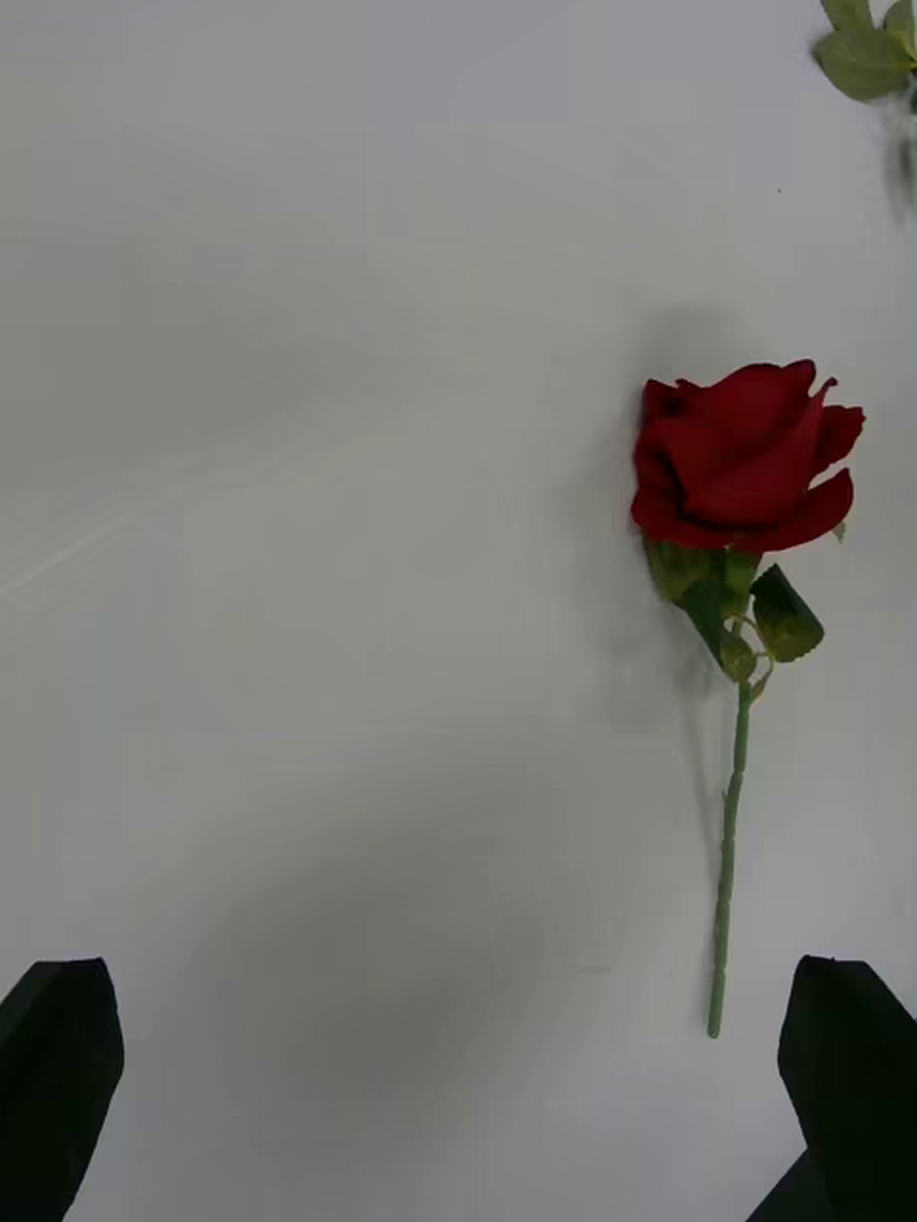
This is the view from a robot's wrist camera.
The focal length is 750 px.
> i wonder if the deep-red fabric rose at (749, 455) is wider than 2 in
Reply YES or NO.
YES.
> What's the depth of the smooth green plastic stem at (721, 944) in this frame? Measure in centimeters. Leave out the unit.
35.6
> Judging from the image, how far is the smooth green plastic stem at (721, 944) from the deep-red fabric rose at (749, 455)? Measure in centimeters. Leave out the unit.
23.1
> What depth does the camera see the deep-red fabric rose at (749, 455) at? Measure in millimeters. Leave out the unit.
281
